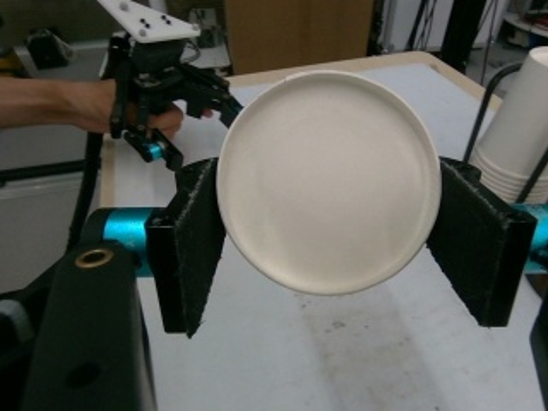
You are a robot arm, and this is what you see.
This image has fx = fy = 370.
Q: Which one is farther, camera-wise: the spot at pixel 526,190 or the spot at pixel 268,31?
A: spot at pixel 268,31
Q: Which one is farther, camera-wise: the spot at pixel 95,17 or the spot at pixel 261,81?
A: spot at pixel 95,17
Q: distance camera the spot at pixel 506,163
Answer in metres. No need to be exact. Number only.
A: 0.31
